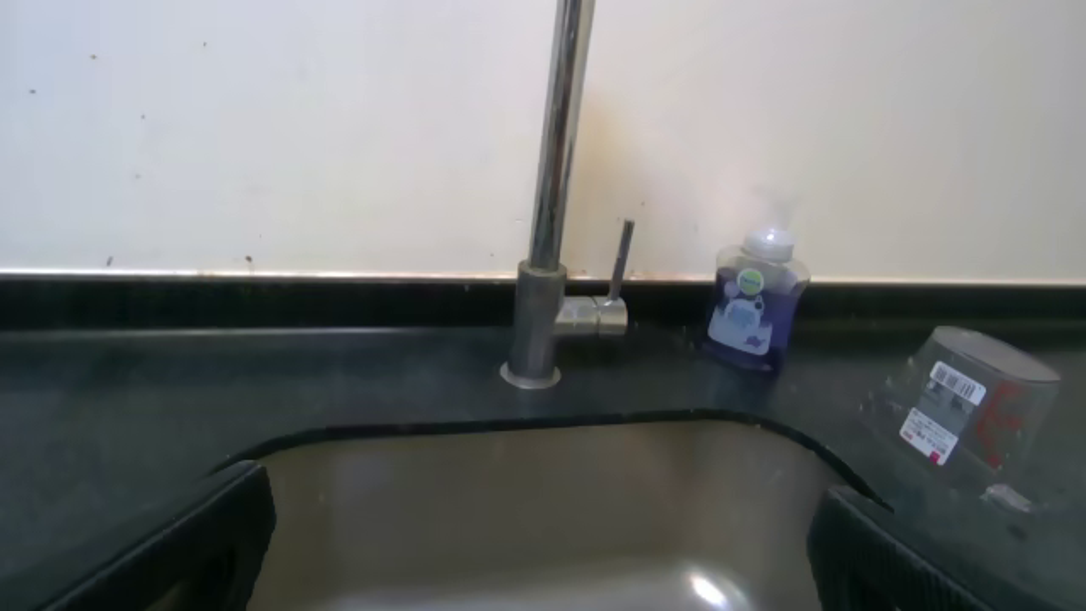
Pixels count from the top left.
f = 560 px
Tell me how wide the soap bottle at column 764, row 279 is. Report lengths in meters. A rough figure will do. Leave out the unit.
0.07
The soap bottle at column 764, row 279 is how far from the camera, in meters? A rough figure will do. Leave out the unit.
0.49
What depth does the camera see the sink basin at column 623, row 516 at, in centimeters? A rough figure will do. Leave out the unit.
45
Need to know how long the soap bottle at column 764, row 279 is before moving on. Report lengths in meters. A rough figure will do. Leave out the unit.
0.13
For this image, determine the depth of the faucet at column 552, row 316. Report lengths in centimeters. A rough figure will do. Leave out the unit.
42
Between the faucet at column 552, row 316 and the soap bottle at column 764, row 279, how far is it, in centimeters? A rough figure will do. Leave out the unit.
20
